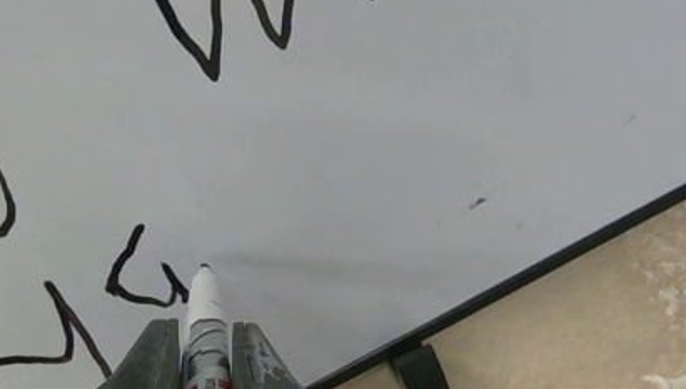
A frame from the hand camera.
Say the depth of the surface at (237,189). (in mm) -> Roughly 200 millimetres.
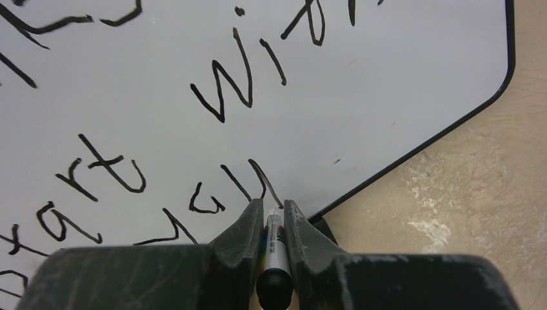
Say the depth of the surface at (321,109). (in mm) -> Roughly 185 millimetres.
